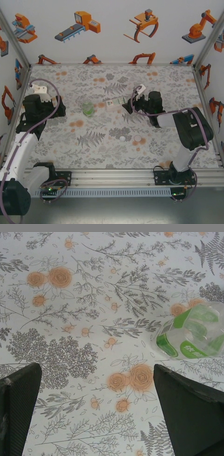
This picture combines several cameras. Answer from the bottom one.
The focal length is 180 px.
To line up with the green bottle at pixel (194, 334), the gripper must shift right.
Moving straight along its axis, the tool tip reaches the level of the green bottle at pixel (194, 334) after 6.6 cm.
